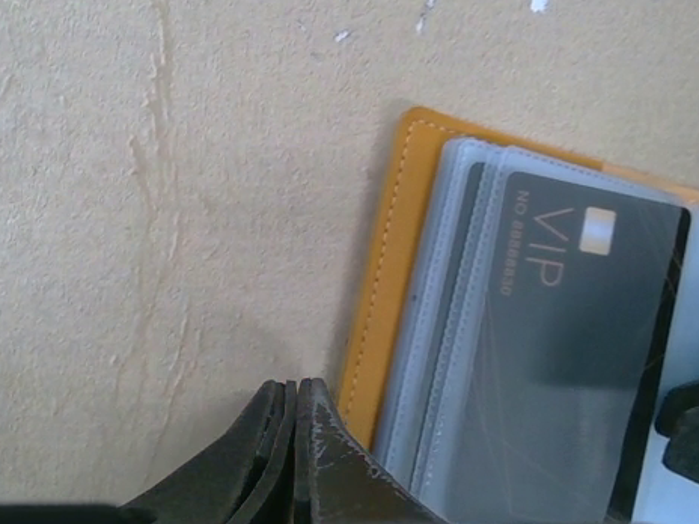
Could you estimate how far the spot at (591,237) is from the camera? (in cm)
Around 16.6 centimetres.

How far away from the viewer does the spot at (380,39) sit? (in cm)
15.7 centimetres, roughly.

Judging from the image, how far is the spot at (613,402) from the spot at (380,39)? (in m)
I'd say 0.110 metres.

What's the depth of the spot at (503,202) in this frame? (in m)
Roughly 0.162 metres from the viewpoint.

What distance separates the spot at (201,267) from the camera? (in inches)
I'd say 5.9 inches.

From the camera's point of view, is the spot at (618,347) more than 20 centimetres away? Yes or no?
No

